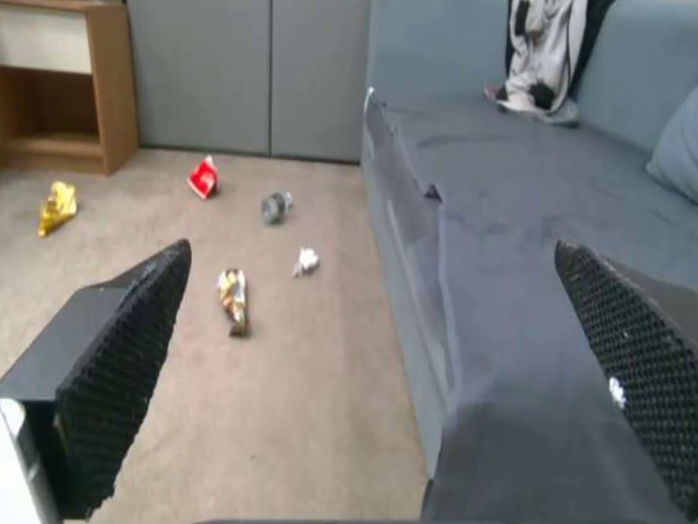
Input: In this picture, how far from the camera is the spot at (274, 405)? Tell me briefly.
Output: The depth of the spot at (274, 405) is 724 mm.
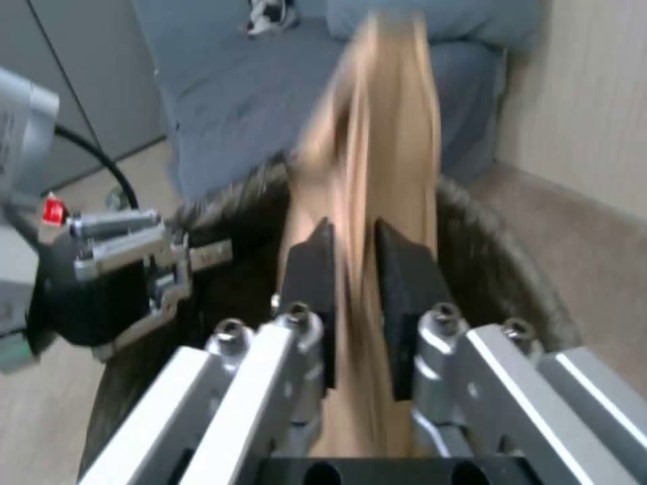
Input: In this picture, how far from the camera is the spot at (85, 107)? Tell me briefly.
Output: The depth of the spot at (85, 107) is 1562 mm.
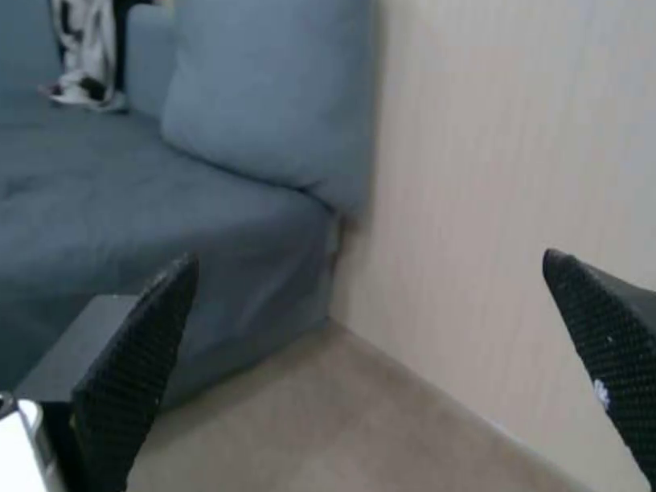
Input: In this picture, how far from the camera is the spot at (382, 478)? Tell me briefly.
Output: The depth of the spot at (382, 478) is 685 mm.
